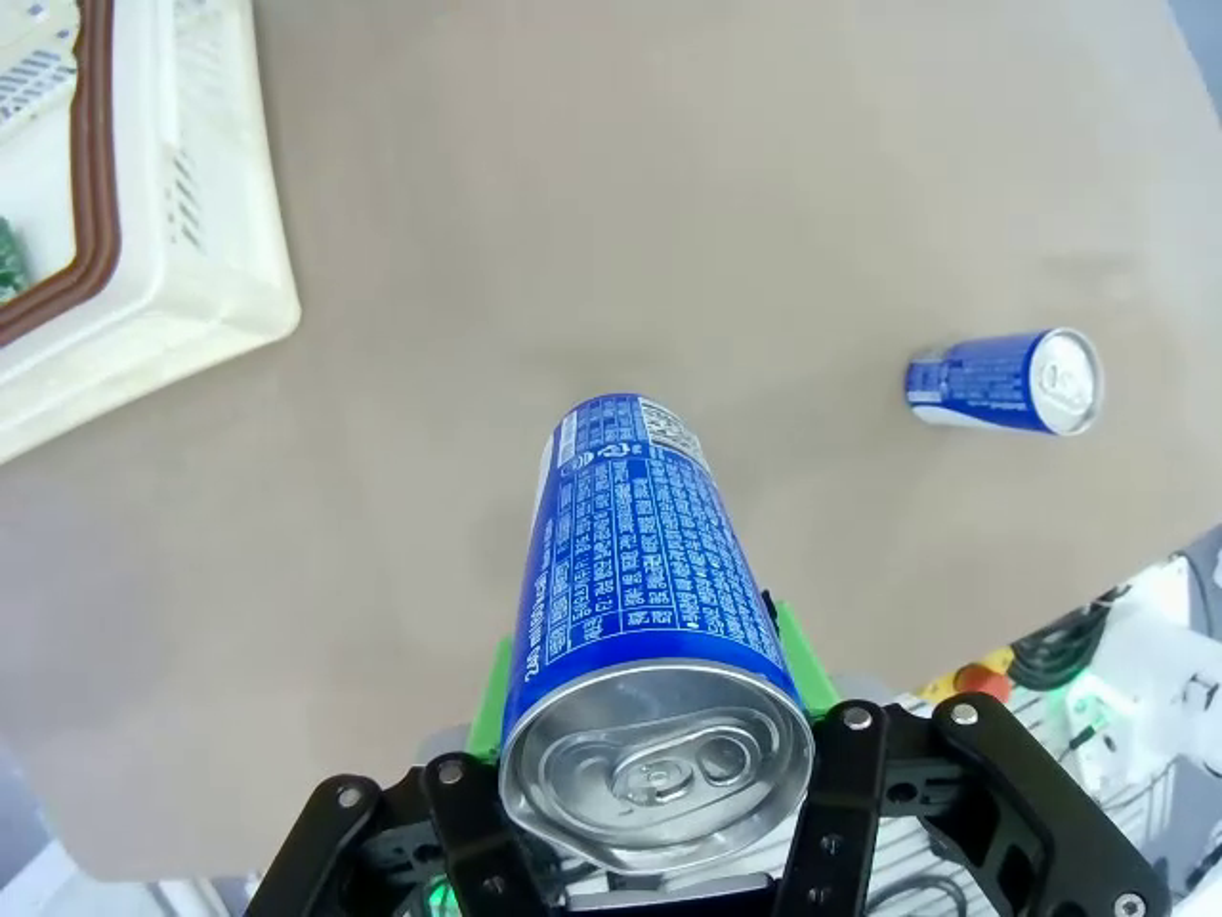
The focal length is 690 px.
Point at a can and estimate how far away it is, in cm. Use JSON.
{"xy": [659, 746], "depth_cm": 10.5}
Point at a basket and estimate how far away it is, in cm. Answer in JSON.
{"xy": [163, 277], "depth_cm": 20.5}
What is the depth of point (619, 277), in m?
0.391
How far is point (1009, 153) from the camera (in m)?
0.410
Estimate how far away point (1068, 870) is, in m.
0.069
